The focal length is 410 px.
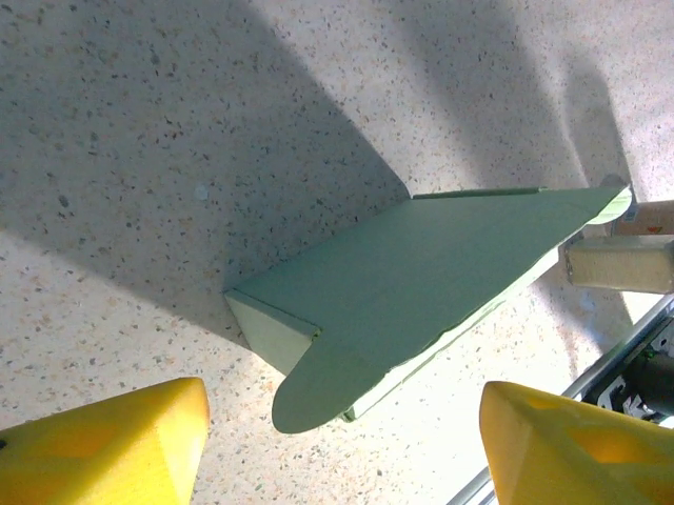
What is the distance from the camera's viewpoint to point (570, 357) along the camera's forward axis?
0.402 metres

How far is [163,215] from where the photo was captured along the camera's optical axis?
0.700 ft

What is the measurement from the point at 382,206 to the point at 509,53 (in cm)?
19.6

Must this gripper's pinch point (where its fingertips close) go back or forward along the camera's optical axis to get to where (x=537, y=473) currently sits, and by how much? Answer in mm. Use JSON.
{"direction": "back", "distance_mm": 26}

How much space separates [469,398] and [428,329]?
23.9 cm

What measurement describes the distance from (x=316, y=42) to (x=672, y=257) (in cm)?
31.9

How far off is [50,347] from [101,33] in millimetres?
153

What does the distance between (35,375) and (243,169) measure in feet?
0.468

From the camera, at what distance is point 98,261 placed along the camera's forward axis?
7.81 inches

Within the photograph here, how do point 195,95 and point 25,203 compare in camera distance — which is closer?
point 25,203

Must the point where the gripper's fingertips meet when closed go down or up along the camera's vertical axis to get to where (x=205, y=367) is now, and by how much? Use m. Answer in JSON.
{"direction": "down", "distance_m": 0.029}

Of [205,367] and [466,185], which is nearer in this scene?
[205,367]

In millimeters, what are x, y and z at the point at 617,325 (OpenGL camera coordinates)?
(311, -82, -449)

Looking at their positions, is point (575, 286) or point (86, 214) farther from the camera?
point (575, 286)

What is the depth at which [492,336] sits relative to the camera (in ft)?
1.128

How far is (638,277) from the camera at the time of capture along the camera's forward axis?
34.7cm

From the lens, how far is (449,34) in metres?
0.317

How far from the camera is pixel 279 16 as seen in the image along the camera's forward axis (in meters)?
0.245

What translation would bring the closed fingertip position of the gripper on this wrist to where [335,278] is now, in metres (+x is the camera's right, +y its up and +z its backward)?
(-0.002, 0.022, -0.102)

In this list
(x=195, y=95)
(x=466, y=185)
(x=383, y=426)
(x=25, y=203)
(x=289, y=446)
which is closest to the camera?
(x=25, y=203)

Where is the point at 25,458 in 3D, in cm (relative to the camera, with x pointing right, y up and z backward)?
(-4.6, -3.0, -5.9)

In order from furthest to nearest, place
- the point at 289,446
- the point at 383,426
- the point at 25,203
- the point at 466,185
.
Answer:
the point at 466,185 → the point at 383,426 → the point at 289,446 → the point at 25,203

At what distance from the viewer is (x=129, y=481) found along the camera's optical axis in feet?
0.204

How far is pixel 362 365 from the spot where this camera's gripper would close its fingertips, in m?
0.029

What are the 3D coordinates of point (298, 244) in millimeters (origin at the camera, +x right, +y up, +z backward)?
(-24, 4, -253)

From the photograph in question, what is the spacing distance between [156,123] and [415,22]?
0.203 meters

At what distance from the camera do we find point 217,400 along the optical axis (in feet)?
0.748
